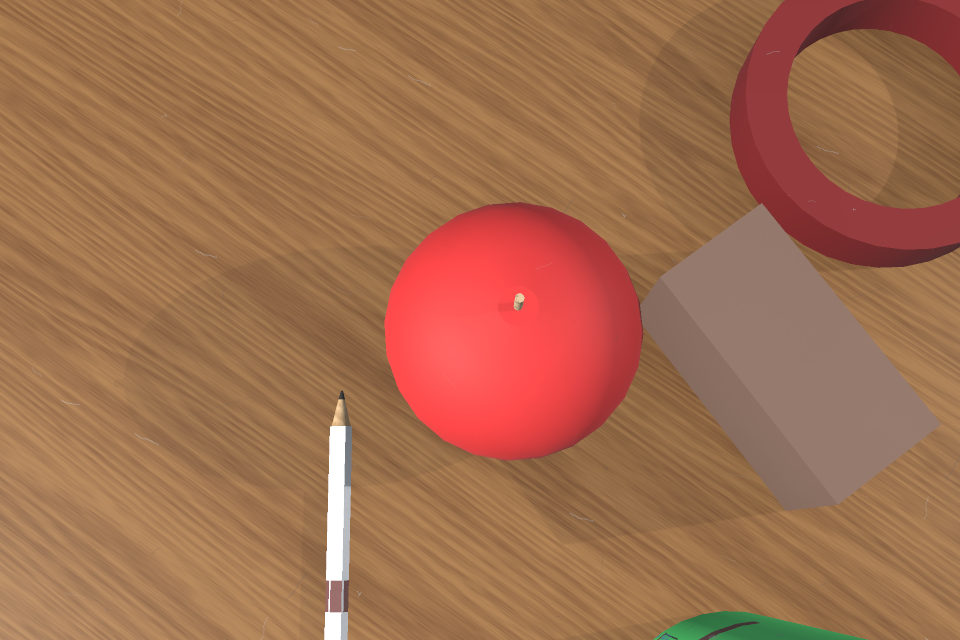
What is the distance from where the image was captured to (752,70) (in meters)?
0.38

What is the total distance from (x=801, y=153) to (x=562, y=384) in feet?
0.41

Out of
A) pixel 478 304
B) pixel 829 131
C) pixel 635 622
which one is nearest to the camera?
pixel 478 304

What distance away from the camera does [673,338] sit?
36.0 cm

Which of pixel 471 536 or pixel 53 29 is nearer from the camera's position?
pixel 471 536

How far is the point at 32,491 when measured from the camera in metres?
0.37

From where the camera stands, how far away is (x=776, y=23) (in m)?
0.38

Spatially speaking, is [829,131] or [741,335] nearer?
[741,335]

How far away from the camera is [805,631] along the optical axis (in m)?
0.27

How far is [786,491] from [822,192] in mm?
99

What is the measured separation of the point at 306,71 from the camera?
401mm

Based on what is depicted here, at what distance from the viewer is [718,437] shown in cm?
37.6

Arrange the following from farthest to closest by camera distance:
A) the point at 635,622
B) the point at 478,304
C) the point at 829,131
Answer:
1. the point at 829,131
2. the point at 635,622
3. the point at 478,304

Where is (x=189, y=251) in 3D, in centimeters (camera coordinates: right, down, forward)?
(-10.1, -2.4, 38.7)

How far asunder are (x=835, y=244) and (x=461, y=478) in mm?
149

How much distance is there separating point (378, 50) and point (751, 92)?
13.3 centimetres

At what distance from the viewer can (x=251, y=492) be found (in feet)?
1.22

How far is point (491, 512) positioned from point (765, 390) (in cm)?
10.1

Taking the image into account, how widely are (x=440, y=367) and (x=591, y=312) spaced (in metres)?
0.04

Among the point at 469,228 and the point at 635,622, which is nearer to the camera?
the point at 469,228

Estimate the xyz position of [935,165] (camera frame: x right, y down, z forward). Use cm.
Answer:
(16.2, -5.5, 39.6)

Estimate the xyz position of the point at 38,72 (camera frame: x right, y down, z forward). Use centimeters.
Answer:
(-15.9, -8.9, 40.0)

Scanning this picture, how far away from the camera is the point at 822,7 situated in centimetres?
38.2
